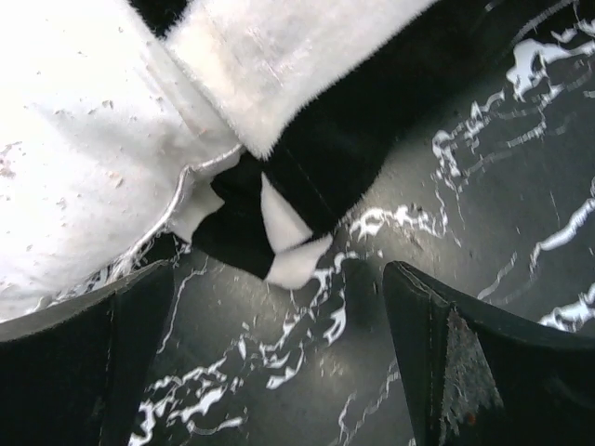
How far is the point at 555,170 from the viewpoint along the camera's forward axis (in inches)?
9.36

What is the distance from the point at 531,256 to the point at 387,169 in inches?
4.35

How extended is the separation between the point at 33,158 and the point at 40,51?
0.125ft

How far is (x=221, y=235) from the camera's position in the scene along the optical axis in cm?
21.8

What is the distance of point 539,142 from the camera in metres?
0.24

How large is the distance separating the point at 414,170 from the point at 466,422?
19.0 centimetres

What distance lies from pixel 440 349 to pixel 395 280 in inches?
1.56

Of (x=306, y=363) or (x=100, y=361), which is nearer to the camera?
(x=100, y=361)

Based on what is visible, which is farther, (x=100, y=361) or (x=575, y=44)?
(x=575, y=44)

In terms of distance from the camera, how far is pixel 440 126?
0.25 meters

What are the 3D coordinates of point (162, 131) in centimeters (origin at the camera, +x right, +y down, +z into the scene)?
(-5.4, -3.8, 14.5)

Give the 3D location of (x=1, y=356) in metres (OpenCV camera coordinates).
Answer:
(-0.050, 0.022, 0.061)

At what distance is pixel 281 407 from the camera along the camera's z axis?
25.9cm

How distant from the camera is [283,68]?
143 mm

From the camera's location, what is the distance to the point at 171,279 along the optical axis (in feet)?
0.49

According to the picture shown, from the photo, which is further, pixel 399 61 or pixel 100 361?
pixel 399 61

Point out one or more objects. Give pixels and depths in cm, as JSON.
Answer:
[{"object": "pillowcase hem", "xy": [307, 122], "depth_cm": 16.6}]

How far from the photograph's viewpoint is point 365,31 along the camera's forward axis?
14.8cm
